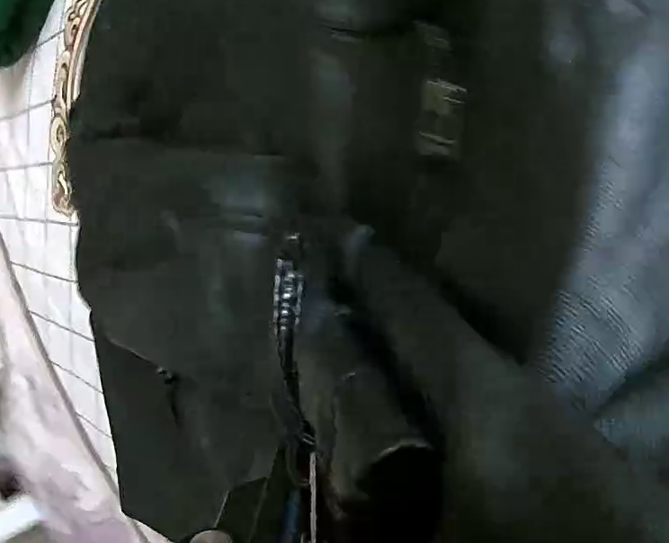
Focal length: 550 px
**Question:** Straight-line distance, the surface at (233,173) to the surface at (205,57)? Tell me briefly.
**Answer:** Just about 6.0 cm.

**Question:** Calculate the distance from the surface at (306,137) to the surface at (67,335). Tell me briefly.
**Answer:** It's about 46.6 cm.

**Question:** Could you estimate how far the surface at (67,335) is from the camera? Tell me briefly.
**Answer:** I'd say 56.1 cm.

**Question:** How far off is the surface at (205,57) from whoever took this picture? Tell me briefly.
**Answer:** 24.1 cm from the camera.

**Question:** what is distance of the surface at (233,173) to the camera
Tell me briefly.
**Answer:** Approximately 23.4 cm.

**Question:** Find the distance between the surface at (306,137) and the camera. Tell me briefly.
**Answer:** 21.1 cm, roughly.

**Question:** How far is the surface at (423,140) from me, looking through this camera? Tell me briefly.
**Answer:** Approximately 17.7 cm.

